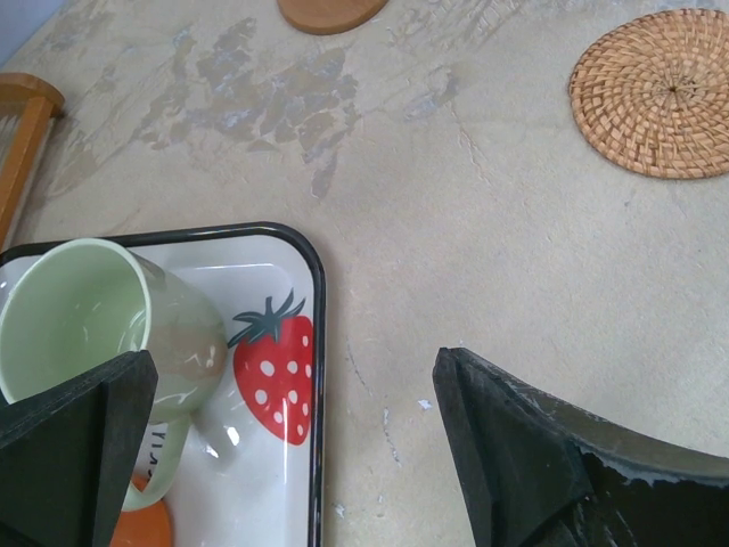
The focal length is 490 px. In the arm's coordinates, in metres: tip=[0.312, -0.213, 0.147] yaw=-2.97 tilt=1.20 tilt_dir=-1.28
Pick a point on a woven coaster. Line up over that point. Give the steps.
Woven coaster: at (685, 80)
Spot straight below the gripper: (376, 404)
Error right in the picture ≈ 0.180 m
Error up in the picture ≈ 0.167 m
Picture right, in the arm's axes = (cos(yaw), sin(yaw)) = (cos(-2.97), sin(-2.97)) = (-0.985, -0.171)
Picture up, in the arm's axes = (-sin(yaw), cos(yaw)) = (0.171, -0.985)
Move = error right × picture right + error up × picture up = 0.180 × (-0.985, -0.171) + 0.167 × (0.171, -0.985) = (-0.149, -0.195) m
Target = tip + move = (0.312, -0.213) + (-0.149, -0.195) = (0.163, -0.408) m
Distance to move = √((-0.149)² + (-0.195)²) = 0.245 m
Lined up before moving (within 0.02 m)? 0.245 ≥ 0.02, so no
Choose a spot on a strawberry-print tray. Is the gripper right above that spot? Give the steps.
Strawberry-print tray: at (245, 490)
Spot straight below the gripper: (376, 404)
Error right in the picture ≈ -0.074 m
Error up in the picture ≈ -0.044 m
Picture right, in the arm's axes = (cos(yaw), sin(yaw)) = (cos(-2.97), sin(-2.97)) = (-0.985, -0.171)
Picture up, in the arm's axes = (-sin(yaw), cos(yaw)) = (0.171, -0.985)
Move = error right × picture right + error up × picture up = -0.074 × (-0.985, -0.171) + (-0.044) × (0.171, -0.985) = (0.065, 0.056) m
Target = tip + move = (0.312, -0.213) + (0.065, 0.056) = (0.377, -0.157) m
Distance to move = √(0.065² + 0.056²) = 0.086 m
Lined up (within 0.02 m)? 0.086 ≥ 0.02, so no
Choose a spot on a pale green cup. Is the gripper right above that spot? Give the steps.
Pale green cup: at (98, 307)
Spot straight below the gripper: (376, 404)
Error right in the picture ≈ -0.147 m
Error up in the picture ≈ 0.052 m
Picture right, in the arm's axes = (cos(yaw), sin(yaw)) = (cos(-2.97), sin(-2.97)) = (-0.985, -0.171)
Picture up, in the arm's axes = (-sin(yaw), cos(yaw)) = (0.171, -0.985)
Move = error right × picture right + error up × picture up = -0.147 × (-0.985, -0.171) + 0.052 × (0.171, -0.985) = (0.154, -0.026) m
Target = tip + move = (0.312, -0.213) + (0.154, -0.026) = (0.466, -0.239) m
Distance to move = √(0.154² + (-0.026)²) = 0.156 m
Lined up (within 0.02 m)? 0.156 ≥ 0.02, so no
